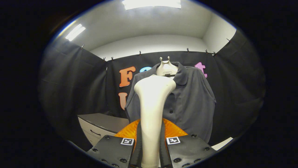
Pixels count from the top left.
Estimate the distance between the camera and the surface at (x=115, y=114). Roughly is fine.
1.11 metres.
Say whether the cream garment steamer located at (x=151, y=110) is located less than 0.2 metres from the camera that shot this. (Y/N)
Y.
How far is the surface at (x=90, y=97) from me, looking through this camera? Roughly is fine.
0.83 metres.
